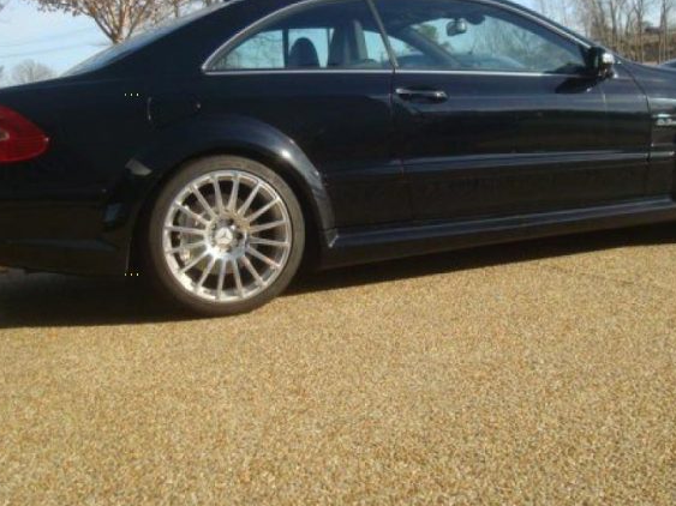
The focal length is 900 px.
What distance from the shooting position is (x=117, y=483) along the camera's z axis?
7.58 ft

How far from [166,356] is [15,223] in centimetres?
93

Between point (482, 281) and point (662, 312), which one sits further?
point (482, 281)

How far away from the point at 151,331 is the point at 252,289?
468 mm

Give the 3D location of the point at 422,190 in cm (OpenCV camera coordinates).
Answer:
(39, -29, 416)

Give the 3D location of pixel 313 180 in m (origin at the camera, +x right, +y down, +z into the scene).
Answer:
(-0.11, -0.32, 3.97)

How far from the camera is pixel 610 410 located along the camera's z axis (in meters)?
2.58

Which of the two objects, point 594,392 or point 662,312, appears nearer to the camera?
point 594,392

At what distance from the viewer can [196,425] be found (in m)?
2.67

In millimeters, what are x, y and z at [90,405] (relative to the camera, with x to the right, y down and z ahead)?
(-781, 483, 2881)

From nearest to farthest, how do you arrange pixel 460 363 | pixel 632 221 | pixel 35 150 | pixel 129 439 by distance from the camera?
pixel 129 439, pixel 460 363, pixel 35 150, pixel 632 221

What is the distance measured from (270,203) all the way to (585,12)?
38.8 m

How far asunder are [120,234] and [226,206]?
0.46m

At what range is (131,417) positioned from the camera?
9.04ft

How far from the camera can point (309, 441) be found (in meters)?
2.51

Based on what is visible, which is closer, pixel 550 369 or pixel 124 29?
pixel 550 369

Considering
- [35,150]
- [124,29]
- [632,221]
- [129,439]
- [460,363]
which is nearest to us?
[129,439]

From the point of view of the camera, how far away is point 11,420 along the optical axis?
9.20ft

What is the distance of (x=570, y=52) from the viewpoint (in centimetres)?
465

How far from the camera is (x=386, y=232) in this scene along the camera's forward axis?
4.15m

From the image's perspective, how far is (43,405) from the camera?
9.55ft

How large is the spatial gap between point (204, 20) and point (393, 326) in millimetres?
1655

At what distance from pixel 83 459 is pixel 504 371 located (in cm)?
134
